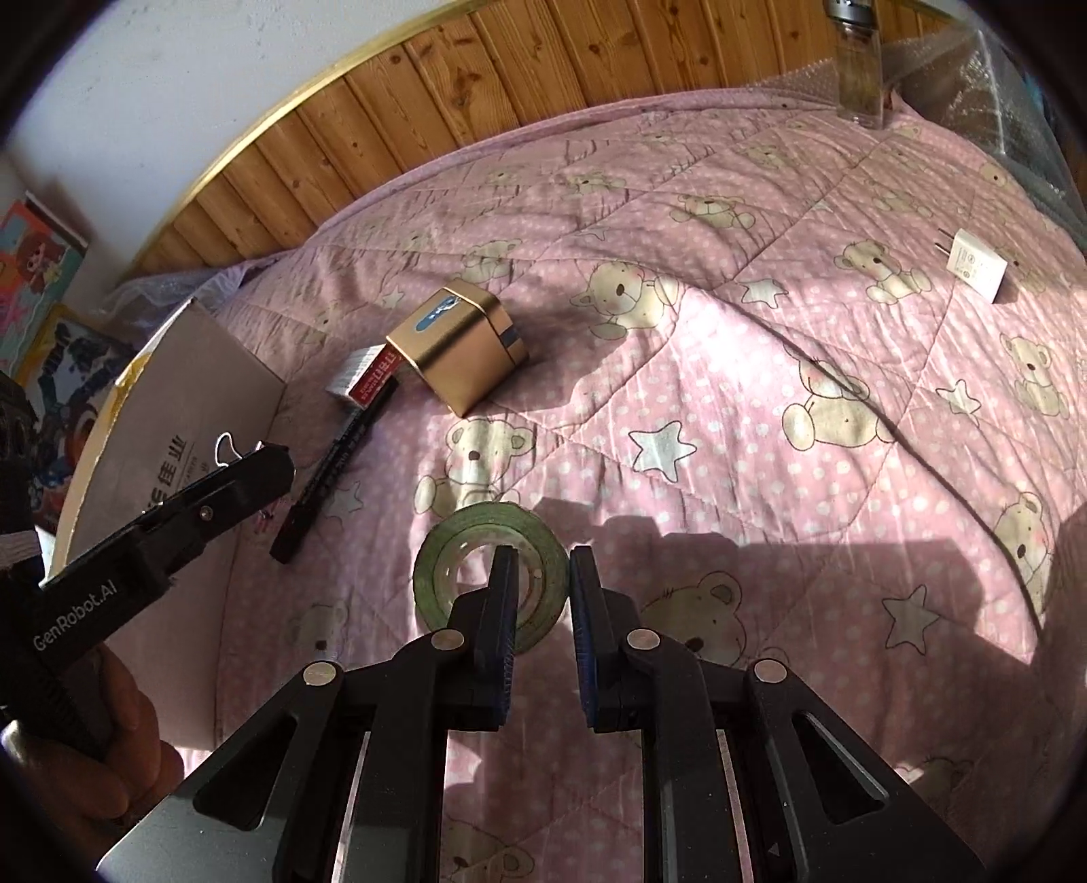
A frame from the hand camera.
Going from the small copper-coloured box at pixel (x=462, y=341) to the cardboard box at pixel (x=194, y=384), what are the camera-frame left/right, up/down and forward/back distances? Left by 20.8 centimetres / down by 0.5 centimetres / forward by 2.7 centimetres
For grasp planning: is the width of the small copper-coloured box at pixel (x=462, y=341) more than 3 centimetres? Write 1 for yes and 0 for no. 1
